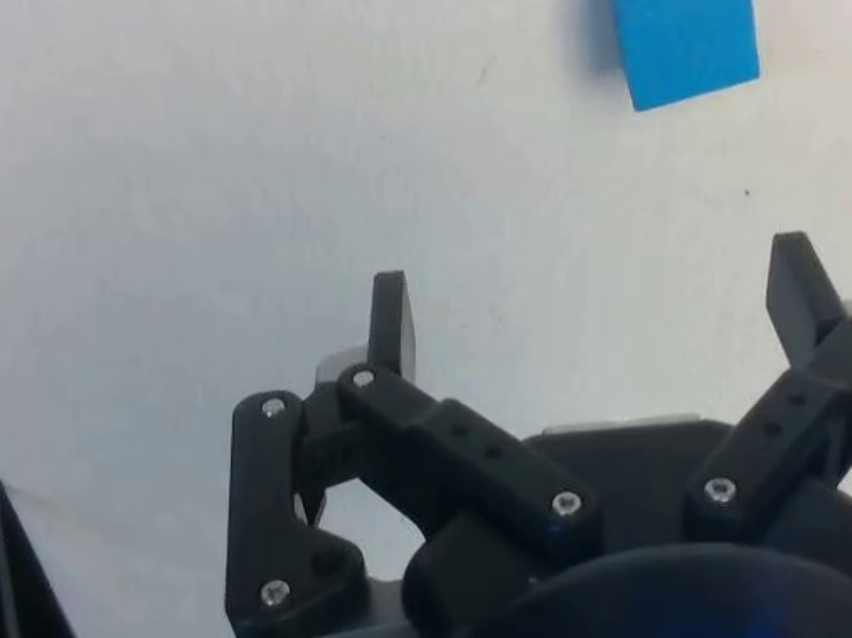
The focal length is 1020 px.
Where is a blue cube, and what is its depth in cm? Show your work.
Position in the image: (686, 49)
Endpoints: (620, 56), (756, 44)
Span in pixels = √((756 - 620)² + (56 - 44)²) = 137 px
Actual span ≈ 5.1 cm
Distance = focal length × actual span / span in pixels = 1020 × 5.1 / 137 = 38.0 cm
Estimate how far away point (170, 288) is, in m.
0.54
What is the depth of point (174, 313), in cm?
54.5
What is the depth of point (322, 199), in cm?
49.9
